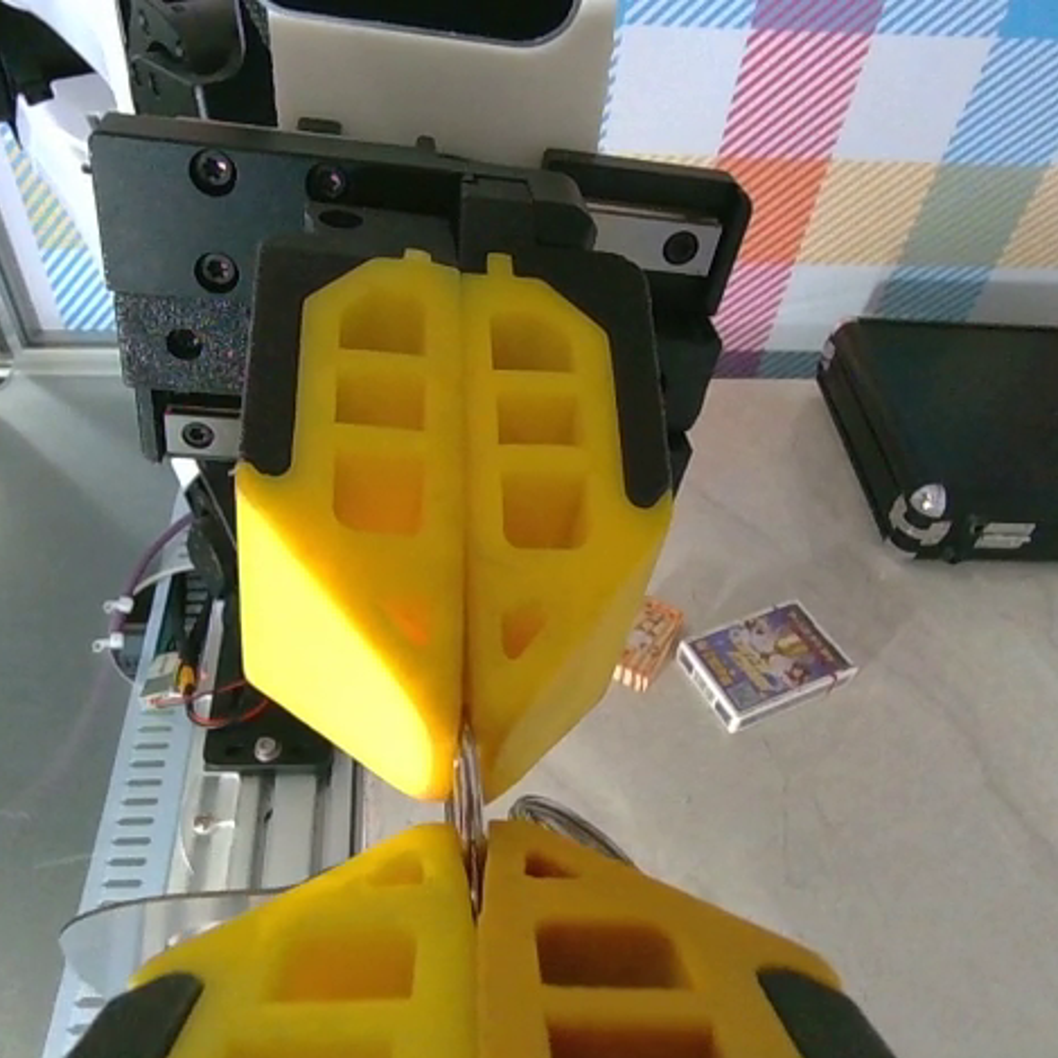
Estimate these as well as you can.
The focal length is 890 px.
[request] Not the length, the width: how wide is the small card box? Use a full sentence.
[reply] The breadth of the small card box is about 6.1 centimeters.
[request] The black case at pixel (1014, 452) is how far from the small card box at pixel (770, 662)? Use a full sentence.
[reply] The black case lies at a distance from the small card box of about 23.8 centimeters.
